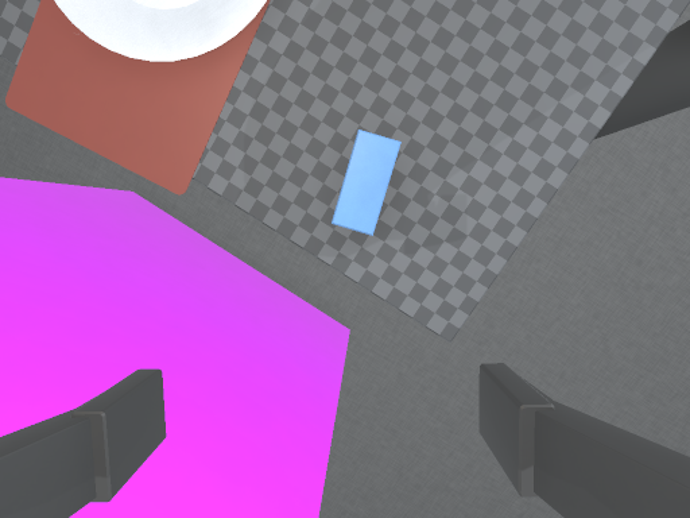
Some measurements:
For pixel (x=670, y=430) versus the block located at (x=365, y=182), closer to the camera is the block located at (x=365, y=182).
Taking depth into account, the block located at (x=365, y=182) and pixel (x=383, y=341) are 108.7 cm apart.
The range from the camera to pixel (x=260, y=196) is 41.3 cm.
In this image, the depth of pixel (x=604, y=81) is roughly 37.8 cm.
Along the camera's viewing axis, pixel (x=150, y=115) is 41.0 cm out.
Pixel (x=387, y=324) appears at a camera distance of 135.5 cm.
